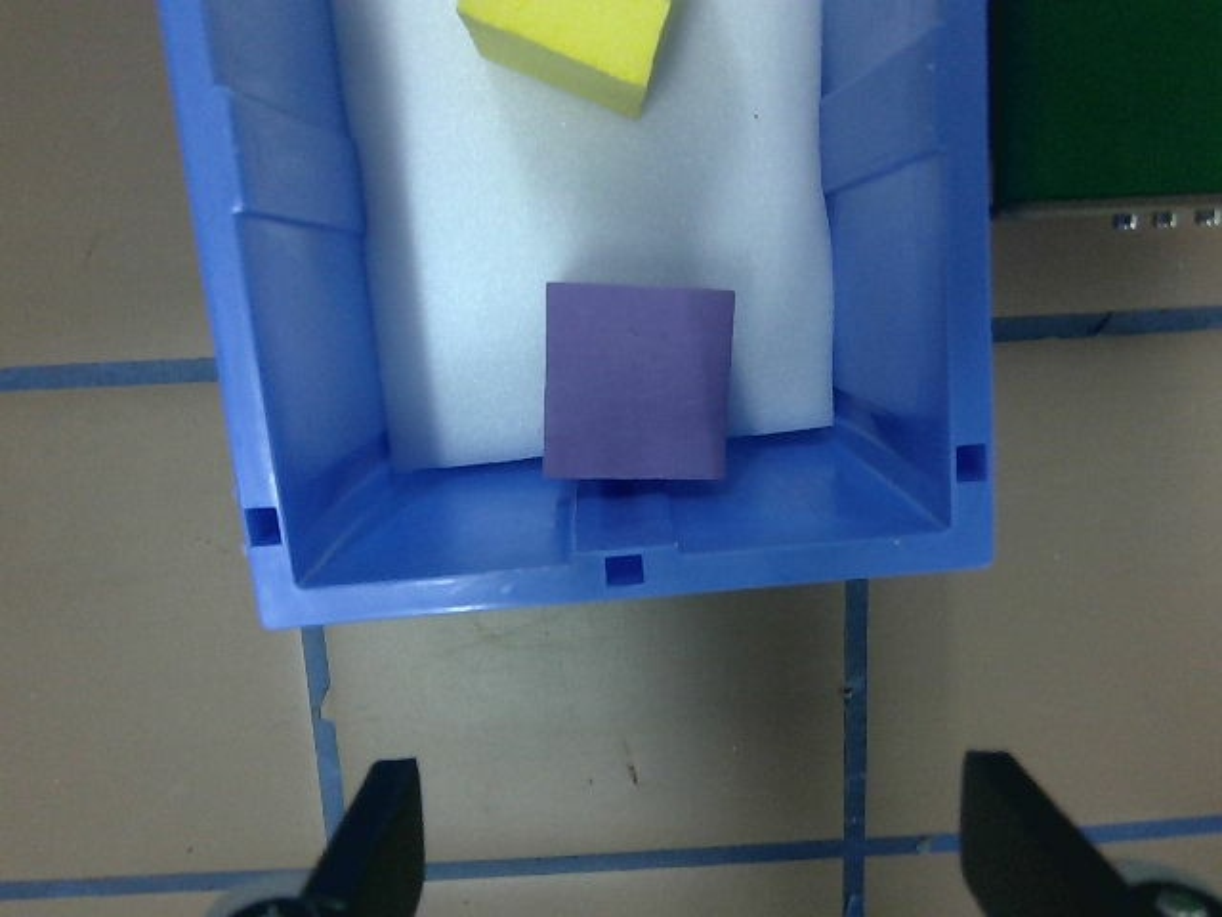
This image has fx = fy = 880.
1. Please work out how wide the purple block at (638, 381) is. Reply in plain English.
The real width of the purple block at (638, 381) is roughly 5.7 cm.
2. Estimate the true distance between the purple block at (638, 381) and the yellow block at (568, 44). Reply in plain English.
Going straight from the purple block at (638, 381) to the yellow block at (568, 44) covers 10.2 cm.
